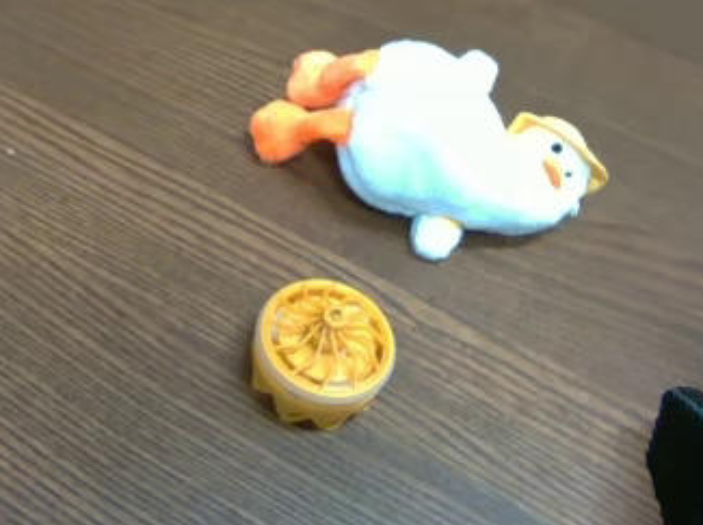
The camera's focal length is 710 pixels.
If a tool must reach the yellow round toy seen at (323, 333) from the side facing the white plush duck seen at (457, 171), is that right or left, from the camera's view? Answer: right
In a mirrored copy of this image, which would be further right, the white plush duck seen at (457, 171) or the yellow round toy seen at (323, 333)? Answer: the yellow round toy
